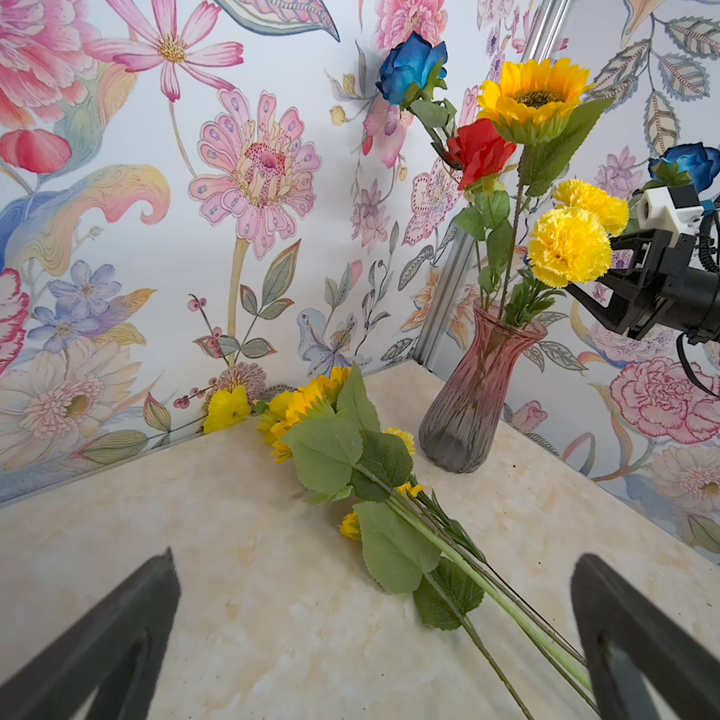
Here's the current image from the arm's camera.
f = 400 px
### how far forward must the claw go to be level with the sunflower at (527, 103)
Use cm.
31.2 cm

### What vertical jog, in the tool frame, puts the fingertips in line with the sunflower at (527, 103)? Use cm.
10.8 cm up

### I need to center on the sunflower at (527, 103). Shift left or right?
Right

